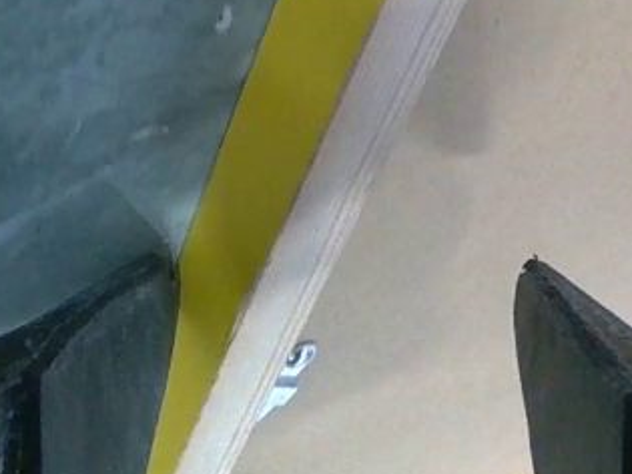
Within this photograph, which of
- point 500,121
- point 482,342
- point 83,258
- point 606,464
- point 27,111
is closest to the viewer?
point 606,464

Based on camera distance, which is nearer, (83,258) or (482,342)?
(83,258)

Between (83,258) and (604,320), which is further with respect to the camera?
(83,258)

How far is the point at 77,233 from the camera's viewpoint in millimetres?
138

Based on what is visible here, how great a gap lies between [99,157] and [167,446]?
6.4 centimetres

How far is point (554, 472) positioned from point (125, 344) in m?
0.061

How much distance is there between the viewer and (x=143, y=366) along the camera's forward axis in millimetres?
134

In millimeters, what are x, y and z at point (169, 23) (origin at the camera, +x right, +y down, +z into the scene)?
(-20, -30, 119)

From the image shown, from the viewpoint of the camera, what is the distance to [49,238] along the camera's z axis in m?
0.136

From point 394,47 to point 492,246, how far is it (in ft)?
0.292

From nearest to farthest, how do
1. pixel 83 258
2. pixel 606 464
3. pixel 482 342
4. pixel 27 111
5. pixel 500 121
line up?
pixel 606 464, pixel 27 111, pixel 83 258, pixel 500 121, pixel 482 342

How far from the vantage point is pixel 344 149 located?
0.425ft

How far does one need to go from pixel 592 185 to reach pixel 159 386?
0.116 m

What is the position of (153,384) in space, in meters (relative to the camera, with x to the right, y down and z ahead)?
(-0.025, 0.023, 0.141)

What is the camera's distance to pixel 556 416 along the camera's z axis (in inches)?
4.51

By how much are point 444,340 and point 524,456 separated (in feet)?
0.413

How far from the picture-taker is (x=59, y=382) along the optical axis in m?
0.100

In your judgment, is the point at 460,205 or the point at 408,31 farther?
the point at 460,205

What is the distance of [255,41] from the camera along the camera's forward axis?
0.425 feet

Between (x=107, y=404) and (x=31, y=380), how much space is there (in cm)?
2.4

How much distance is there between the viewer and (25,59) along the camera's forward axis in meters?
0.112

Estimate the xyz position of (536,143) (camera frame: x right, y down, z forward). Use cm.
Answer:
(4.6, -2.0, 17.8)

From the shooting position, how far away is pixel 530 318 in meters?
0.134
